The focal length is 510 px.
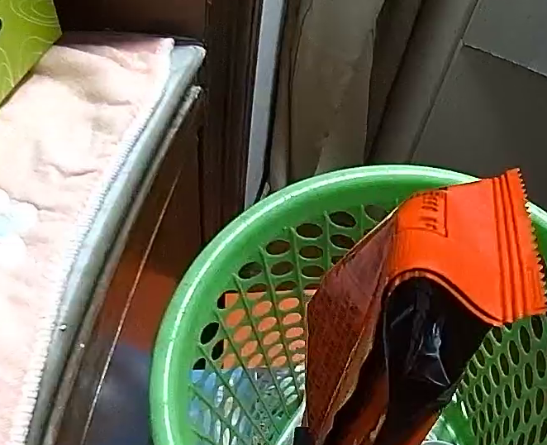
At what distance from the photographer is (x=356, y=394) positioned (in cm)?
8.6

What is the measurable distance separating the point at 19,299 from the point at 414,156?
0.557 m

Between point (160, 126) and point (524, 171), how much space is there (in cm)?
51.8

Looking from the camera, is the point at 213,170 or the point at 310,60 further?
the point at 310,60

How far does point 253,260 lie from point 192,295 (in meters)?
0.050

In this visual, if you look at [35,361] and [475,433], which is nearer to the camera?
[35,361]

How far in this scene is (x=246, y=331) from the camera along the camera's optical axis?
32.2cm

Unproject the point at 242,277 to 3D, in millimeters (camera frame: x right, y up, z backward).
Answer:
(-19, -33, -303)

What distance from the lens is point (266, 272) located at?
31.5cm

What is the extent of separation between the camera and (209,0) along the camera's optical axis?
0.972 feet

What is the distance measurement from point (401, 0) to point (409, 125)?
21.1cm

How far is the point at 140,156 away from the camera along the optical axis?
10.00 inches

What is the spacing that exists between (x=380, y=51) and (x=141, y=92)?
24.39 inches

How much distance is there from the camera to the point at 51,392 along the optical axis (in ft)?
0.591

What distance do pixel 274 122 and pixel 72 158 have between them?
1.997 ft

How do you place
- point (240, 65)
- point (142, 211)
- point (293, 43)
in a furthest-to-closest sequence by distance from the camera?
1. point (293, 43)
2. point (240, 65)
3. point (142, 211)

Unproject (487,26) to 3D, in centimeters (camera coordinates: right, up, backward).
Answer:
(21.7, 21.7, -48.0)

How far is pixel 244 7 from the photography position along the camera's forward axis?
329mm

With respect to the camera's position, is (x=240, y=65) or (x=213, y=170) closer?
(x=240, y=65)

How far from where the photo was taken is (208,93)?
35.2cm

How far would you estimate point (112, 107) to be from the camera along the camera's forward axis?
263mm

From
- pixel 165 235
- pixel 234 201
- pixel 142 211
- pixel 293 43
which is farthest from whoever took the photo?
pixel 293 43

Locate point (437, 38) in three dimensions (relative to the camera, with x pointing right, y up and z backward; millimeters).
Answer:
(199, 240, -594)
